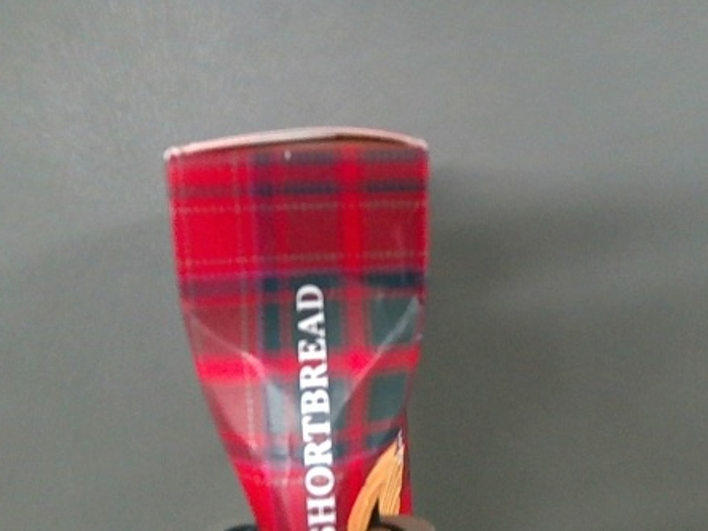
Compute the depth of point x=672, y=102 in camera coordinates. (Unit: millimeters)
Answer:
284 millimeters
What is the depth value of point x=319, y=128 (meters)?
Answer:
0.283 meters
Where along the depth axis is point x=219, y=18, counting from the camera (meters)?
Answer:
0.273 meters
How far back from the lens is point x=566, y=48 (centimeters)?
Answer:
27.9 centimeters
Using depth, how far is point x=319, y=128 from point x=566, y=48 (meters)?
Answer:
0.117 meters
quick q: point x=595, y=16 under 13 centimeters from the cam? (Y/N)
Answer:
N
